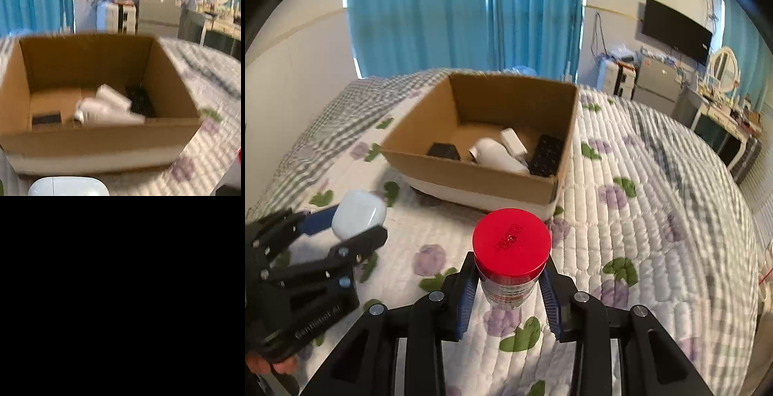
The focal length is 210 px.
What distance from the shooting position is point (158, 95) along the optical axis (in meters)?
0.331

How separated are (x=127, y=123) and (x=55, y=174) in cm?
11.0

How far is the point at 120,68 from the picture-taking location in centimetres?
37.1

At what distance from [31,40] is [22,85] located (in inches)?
2.78

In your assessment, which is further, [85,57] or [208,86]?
[208,86]

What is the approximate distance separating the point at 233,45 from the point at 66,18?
187.9 centimetres

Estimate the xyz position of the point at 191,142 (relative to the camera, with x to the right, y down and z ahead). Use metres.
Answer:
(0.110, 0.061, 0.306)

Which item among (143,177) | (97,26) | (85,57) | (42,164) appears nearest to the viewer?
(42,164)

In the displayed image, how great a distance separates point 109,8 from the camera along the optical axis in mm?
1625

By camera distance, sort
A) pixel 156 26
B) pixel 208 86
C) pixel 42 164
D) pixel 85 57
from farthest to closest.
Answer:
pixel 156 26
pixel 208 86
pixel 85 57
pixel 42 164

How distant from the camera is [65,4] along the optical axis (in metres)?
1.980

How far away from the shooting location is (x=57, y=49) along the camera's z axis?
31.6cm

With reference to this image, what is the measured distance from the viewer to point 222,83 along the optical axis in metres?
0.428

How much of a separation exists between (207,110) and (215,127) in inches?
1.77

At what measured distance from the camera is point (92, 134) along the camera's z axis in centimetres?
18.9

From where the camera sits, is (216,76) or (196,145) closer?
(196,145)

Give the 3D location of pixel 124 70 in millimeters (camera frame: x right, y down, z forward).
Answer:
(8, -49, 376)

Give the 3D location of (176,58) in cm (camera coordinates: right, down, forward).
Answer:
(14.3, -10.6, 52.7)

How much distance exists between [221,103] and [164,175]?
0.185 m

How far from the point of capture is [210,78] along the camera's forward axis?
0.458 metres

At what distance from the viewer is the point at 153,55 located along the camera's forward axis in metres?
0.346

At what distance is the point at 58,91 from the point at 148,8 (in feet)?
5.263

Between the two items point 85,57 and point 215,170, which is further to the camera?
point 85,57
